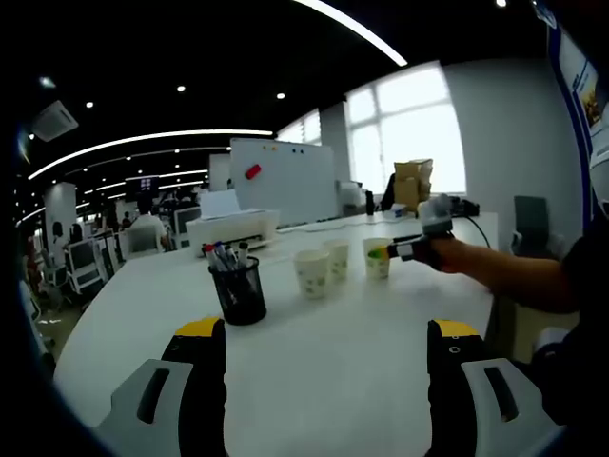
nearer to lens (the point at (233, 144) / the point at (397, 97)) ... The point at (233, 144).
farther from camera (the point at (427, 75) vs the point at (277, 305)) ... The point at (427, 75).
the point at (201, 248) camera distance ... 72.5cm.
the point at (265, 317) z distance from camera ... 31.3cm.
